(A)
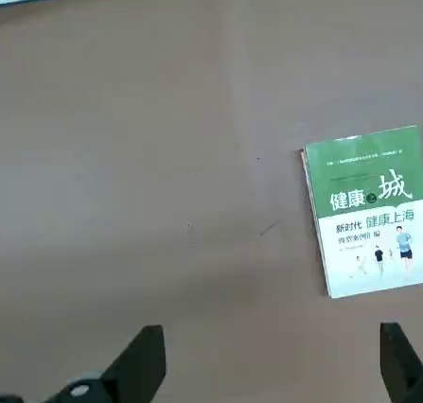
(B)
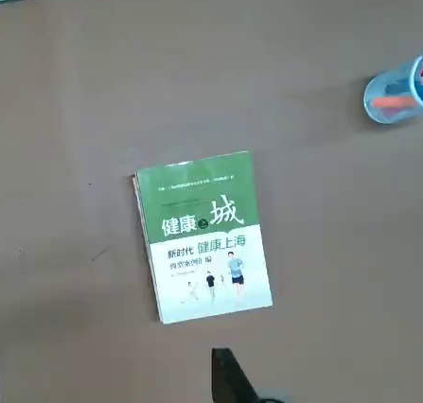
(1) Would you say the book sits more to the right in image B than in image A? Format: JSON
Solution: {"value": "no"}
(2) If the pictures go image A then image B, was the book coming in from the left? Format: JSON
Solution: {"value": "no"}
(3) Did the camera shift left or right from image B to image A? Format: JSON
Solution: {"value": "left"}
